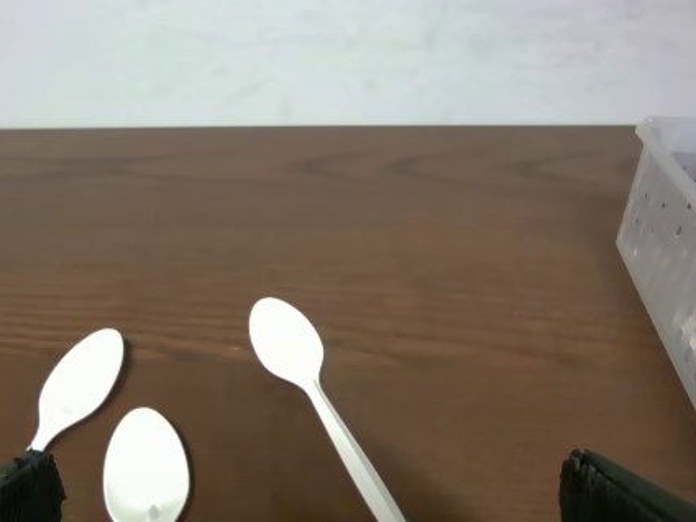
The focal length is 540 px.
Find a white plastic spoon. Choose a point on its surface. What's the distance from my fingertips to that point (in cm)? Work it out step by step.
Where the fingertips would meet: pixel (299, 483), depth ~ 9.5 cm
White plastic spoon: pixel (145, 465), depth ~ 24.4 cm
Ahead = object depth - fingertip depth = 24.4 - 9.5 = 14.9 cm
Right of the fingertips ~ -7.2 cm
Down from the fingertips ~ 4.5 cm
Straight-line distance = sqrt(ahead**2 + right**2 + down**2) = sqrt(14.9**2 + (-7.2)**2 + 4.5**2) = 17.1 cm
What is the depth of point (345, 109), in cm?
56.2
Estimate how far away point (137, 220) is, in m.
0.430
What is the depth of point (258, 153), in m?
0.524
